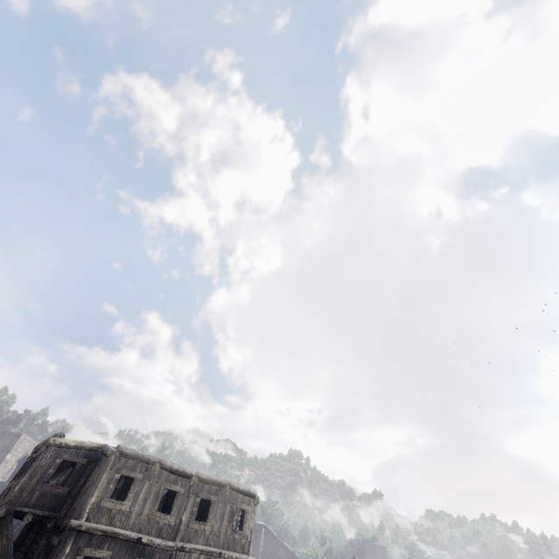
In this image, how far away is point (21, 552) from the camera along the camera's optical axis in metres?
13.7

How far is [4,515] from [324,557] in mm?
52634

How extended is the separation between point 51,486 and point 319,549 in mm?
52586

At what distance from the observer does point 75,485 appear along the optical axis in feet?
44.2

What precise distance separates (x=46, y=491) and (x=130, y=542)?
178 inches

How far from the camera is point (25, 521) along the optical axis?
1169 centimetres

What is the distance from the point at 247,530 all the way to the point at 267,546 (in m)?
36.1

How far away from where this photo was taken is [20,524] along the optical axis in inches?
1142

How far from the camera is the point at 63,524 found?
38.6 ft

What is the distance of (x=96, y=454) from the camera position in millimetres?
14577

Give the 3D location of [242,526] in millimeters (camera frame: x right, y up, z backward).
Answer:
(-2073, -13812, -15650)

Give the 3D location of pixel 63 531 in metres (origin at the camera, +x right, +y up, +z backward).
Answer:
(-8.96, -10.47, -11.67)

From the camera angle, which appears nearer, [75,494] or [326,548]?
[75,494]

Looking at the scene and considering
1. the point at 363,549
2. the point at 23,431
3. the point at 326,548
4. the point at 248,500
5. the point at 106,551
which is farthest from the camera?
the point at 23,431

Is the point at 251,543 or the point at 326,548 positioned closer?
the point at 251,543

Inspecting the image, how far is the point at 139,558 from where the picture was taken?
1213 centimetres

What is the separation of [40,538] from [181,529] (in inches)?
242

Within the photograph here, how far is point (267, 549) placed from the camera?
41178 millimetres

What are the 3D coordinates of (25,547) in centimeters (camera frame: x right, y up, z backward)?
(-1254, -1320, -1383)

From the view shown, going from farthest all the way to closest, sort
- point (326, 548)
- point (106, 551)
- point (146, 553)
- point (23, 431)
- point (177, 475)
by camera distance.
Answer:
point (23, 431) > point (326, 548) > point (177, 475) > point (146, 553) > point (106, 551)

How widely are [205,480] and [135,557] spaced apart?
410cm

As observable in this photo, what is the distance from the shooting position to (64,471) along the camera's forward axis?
16.7 metres

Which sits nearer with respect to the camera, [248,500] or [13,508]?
[13,508]
